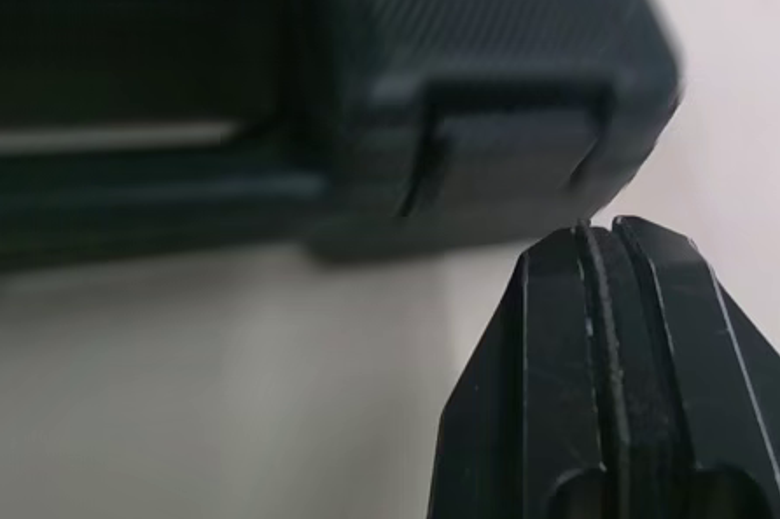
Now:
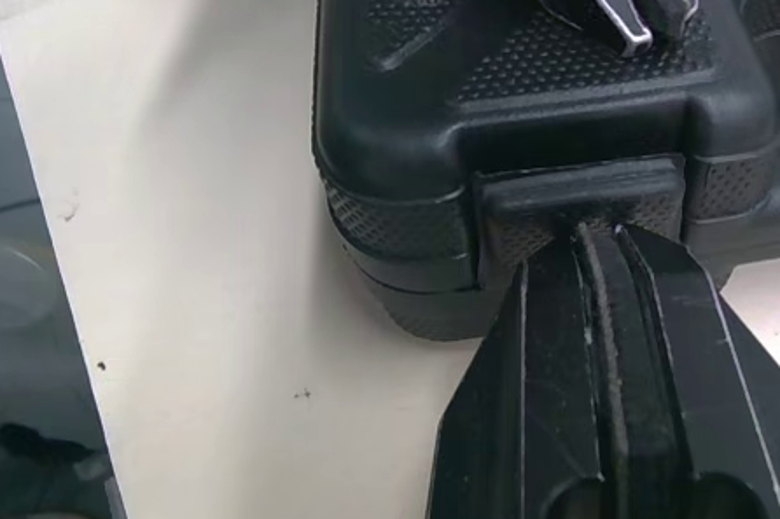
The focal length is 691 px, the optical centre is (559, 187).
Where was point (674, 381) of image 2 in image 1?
on the gripper
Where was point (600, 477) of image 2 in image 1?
on the gripper
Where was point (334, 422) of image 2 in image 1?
out of view
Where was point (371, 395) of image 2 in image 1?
out of view
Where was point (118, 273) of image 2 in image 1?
out of view
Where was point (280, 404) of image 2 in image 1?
out of view
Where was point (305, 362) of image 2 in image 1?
out of view
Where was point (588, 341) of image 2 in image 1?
on the gripper
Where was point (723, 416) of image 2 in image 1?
on the gripper
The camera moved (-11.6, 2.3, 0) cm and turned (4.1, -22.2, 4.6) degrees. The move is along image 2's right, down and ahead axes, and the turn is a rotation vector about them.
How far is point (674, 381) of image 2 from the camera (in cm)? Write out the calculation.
Match in image 1: it moves with the camera, so can't triangulate
Depth by eye ≈ 6.2 cm
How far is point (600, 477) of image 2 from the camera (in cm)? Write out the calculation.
Match in image 1: it moves with the camera, so can't triangulate
Depth by eye ≈ 5.6 cm
